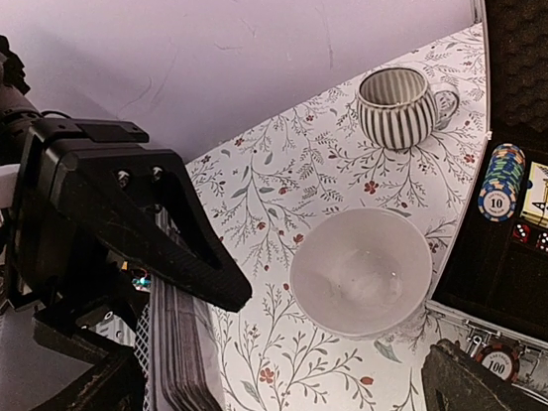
Quick one: how much further out is the surface at (281, 228) than the surface at (541, 341) in cm?
about 21.8 cm
Can you tell how much farther the camera is from the surface at (205, 74) than from the surface at (159, 252) in cm?
about 43.6 cm
What's the depth to the surface at (418, 174) in cm?
about 37.0 cm
Checking: how far is the surface at (309, 329) from my camera right now in cm?
about 31.4 cm
Distance from the surface at (205, 74) to the surface at (159, 252) in cm?
about 50.4 cm
Can you tell how far the surface at (42, 99) is from the camera in cm?
about 48.1 cm
